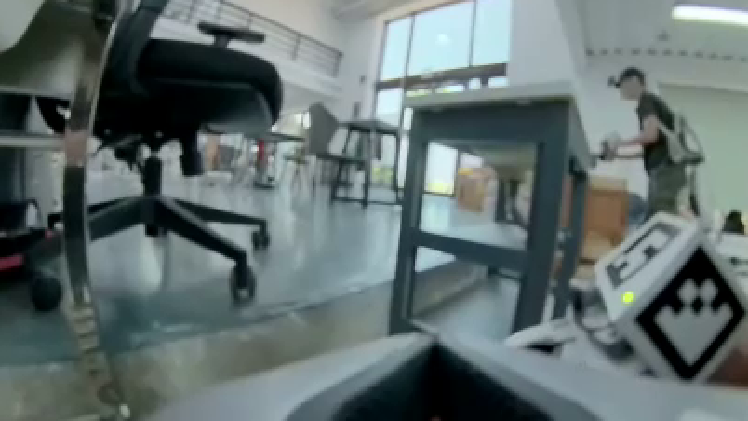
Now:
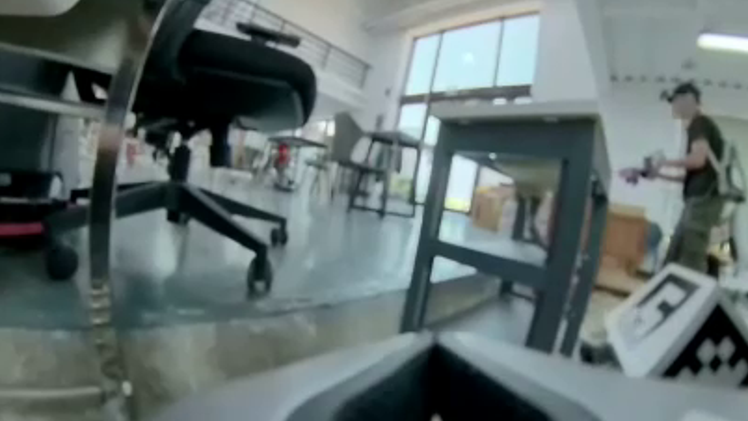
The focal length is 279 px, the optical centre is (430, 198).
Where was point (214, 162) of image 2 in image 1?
[187, 171]
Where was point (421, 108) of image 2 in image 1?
[397, 93]
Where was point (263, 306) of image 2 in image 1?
[248, 313]
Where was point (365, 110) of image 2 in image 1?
[341, 99]
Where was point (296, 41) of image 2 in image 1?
[261, 37]
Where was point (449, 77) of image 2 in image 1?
[424, 59]
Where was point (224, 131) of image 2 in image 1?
[192, 139]
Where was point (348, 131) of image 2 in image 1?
[324, 122]
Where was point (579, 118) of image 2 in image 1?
[552, 100]
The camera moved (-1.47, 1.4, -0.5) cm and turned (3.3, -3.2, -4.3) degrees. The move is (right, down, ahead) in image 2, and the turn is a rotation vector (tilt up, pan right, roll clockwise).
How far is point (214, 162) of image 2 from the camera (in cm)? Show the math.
Match in image 1: (187, 171)
Lens distortion: too large to triangulate
Depth by eye ≈ 57.0 cm
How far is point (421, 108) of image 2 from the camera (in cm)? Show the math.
Match in image 1: (397, 93)
Lens distortion: small
Without the rotation = (397, 93) rotated by (-3.3, 3.2, 4.3) degrees = (420, 110)
Disparity in y = 110 - 108 = 2 px, too small to triangulate
Depth by eye ≈ 605.2 cm
